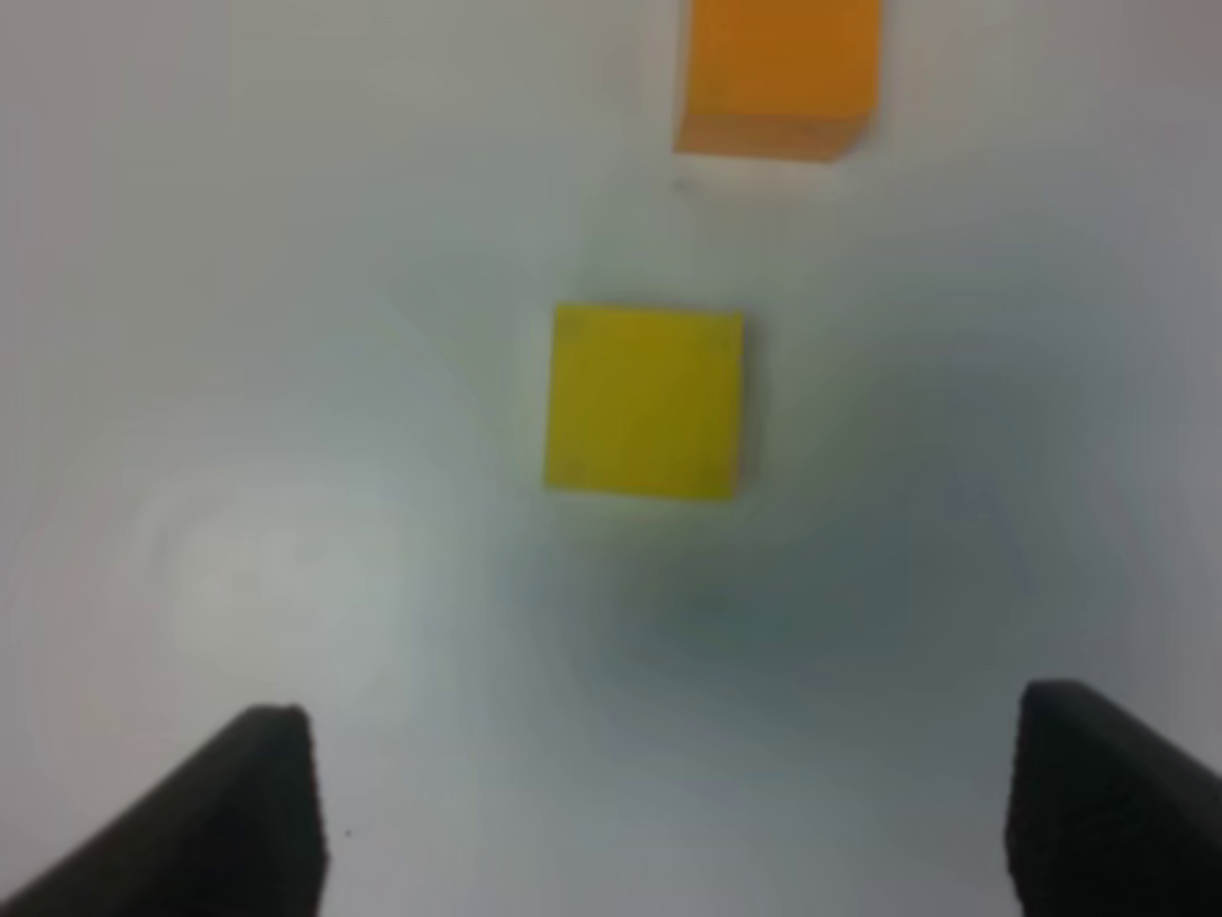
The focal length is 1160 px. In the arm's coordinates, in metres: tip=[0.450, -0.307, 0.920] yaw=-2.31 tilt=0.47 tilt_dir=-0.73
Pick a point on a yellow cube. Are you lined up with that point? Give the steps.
Yellow cube: pixel (642, 402)
Going straight down, the gripper lands at: (605, 634)
Gap right in the picture ≈ 0.007 m
Gap up in the picture ≈ 0.051 m
Picture right, in the arm's axes = (cos(yaw), sin(yaw)) = (cos(-2.31), sin(-2.31)) = (-0.674, -0.739)
Picture up, in the arm's axes = (-sin(yaw), cos(yaw)) = (0.739, -0.674)
Move = gap right × picture right + gap up × picture up = 0.007 × (-0.674, -0.739) + 0.051 × (0.739, -0.674) = (0.033, -0.040) m
New position = tip + move = (0.450, -0.307) + (0.033, -0.040) = (0.483, -0.347) m
Distance to move = √(0.033² + (-0.040)²) = 0.052 m
Lined up (within 0.02 m)? 0.052 ≥ 0.02, so no
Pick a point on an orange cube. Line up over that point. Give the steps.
Orange cube: pixel (779, 73)
Going straight down, the gripper lands at: (605, 634)
Gap right in the picture ≈ 0.037 m
Gap up in the picture ≈ 0.121 m
Picture right, in the arm's axes = (cos(yaw), sin(yaw)) = (cos(-2.31), sin(-2.31)) = (-0.674, -0.739)
Picture up, in the arm's axes = (-sin(yaw), cos(yaw)) = (0.739, -0.674)
Move = gap right × picture right + gap up × picture up = 0.037 × (-0.674, -0.739) + 0.121 × (0.739, -0.674) = (0.064, -0.109) m
New position = tip + move = (0.450, -0.307) + (0.064, -0.109) = (0.514, -0.416) m
Distance to move = √(0.064² + (-0.109)²) = 0.126 m
Lined up already (within 0.02 m)? 0.126 ≥ 0.02, so no
